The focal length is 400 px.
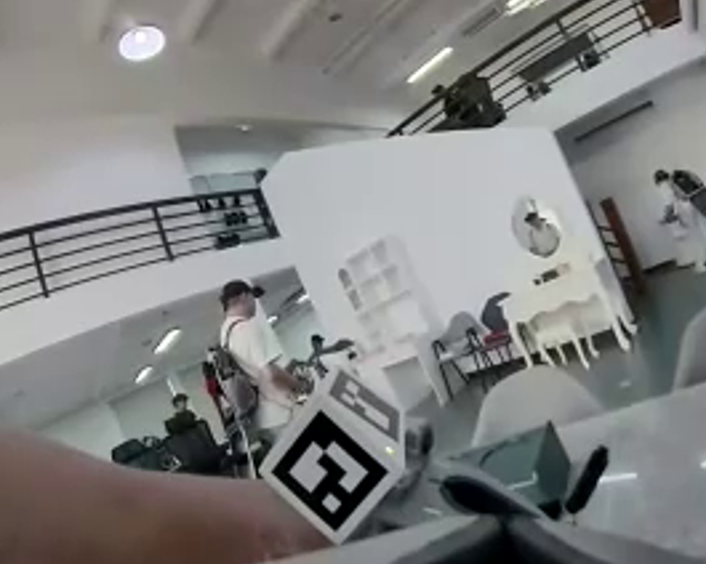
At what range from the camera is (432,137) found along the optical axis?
13.639 feet

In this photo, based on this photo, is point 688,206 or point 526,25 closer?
point 688,206

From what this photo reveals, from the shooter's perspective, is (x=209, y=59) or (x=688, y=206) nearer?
(x=688, y=206)

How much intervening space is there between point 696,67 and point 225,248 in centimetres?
723.5

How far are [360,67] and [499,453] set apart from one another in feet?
30.25

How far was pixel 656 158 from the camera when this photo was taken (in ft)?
14.71

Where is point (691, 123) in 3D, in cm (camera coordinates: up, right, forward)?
(239.6, 441.9, 404.9)

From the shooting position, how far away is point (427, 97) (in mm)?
9120

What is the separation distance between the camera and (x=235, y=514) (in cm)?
24.1

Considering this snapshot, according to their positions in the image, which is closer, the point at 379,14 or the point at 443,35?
the point at 379,14

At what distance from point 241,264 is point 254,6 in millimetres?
4208

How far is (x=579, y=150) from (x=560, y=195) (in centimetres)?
264.3

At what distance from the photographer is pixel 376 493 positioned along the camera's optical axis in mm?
211

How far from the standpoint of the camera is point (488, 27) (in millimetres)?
7580

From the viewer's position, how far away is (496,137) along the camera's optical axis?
12.062 feet

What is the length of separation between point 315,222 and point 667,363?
4586 mm

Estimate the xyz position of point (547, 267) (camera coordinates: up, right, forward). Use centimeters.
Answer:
(16.5, 180.0, 347.8)

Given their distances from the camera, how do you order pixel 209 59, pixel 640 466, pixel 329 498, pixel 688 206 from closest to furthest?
pixel 329 498 < pixel 640 466 < pixel 688 206 < pixel 209 59

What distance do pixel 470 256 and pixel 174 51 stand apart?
5.93 meters

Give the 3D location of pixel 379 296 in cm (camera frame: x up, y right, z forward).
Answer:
(-18.1, 32.1, 510.4)

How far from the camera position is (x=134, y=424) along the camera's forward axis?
788.1 cm

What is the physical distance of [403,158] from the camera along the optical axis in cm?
446.5

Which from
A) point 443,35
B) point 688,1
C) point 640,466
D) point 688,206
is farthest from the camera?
point 443,35
